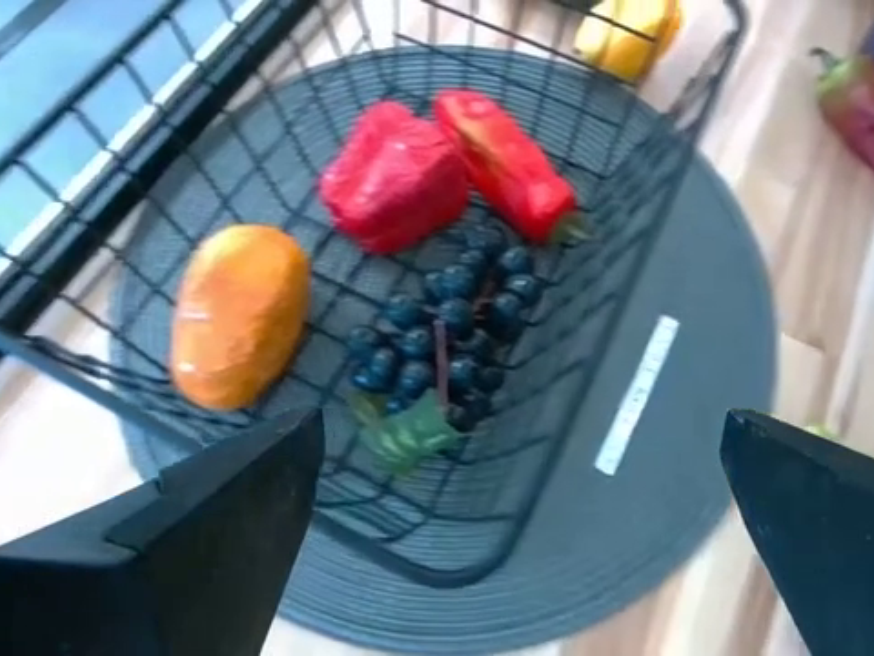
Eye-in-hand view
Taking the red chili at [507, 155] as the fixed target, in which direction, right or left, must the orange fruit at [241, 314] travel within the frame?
right

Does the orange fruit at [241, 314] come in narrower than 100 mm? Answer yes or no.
yes

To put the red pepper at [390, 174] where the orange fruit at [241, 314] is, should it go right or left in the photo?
left

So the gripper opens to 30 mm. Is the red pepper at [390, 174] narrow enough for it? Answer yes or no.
no

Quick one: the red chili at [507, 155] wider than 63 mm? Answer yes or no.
no

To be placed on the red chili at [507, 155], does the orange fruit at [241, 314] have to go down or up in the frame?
up

